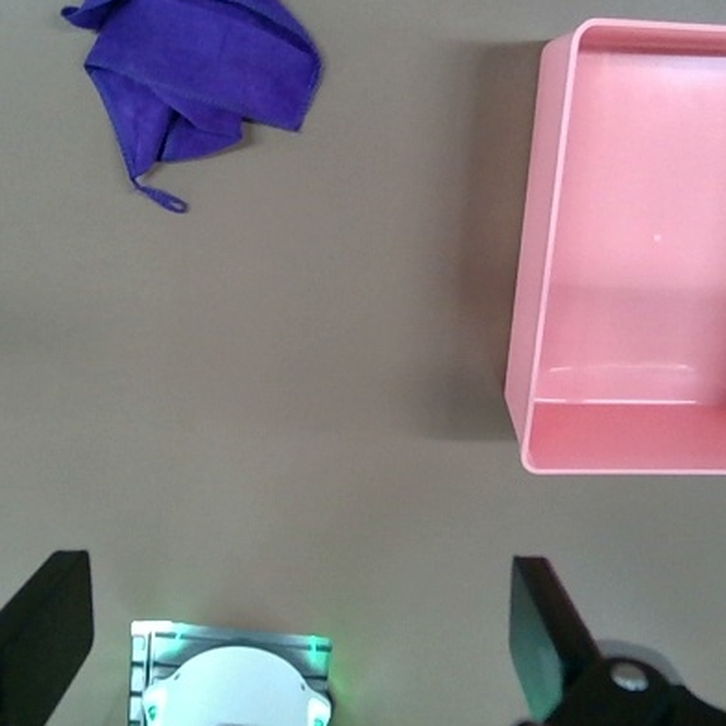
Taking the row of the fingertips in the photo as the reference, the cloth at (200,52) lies above it.
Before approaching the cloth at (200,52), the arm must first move 9.4 cm left and 19.9 cm up.
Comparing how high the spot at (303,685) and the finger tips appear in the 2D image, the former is lower.
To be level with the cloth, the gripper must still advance 36.0 cm.
